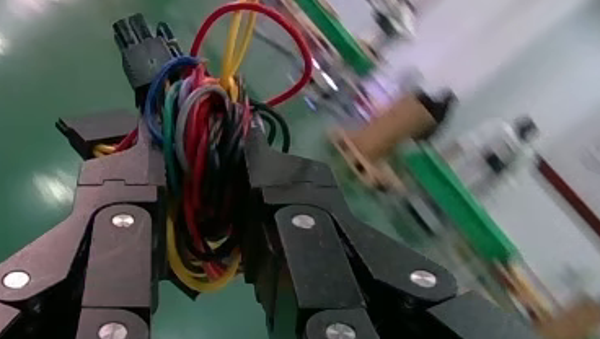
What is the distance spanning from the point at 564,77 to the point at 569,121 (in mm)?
393

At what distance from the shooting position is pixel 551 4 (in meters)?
6.860

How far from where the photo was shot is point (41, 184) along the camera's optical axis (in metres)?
2.433

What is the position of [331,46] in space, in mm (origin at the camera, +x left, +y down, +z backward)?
(-267, -1170, -6863)

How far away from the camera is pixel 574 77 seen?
676.4 cm

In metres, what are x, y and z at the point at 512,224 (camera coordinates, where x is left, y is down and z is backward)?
(-1.799, 0.462, -6.774)

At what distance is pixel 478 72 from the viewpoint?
274.77 inches

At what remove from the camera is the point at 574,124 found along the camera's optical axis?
6735 millimetres

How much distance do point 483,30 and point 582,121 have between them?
3.836ft

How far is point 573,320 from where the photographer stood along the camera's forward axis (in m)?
5.157

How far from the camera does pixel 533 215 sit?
6.735 m

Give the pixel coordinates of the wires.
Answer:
(206,110)

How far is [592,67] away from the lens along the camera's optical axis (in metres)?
6.735
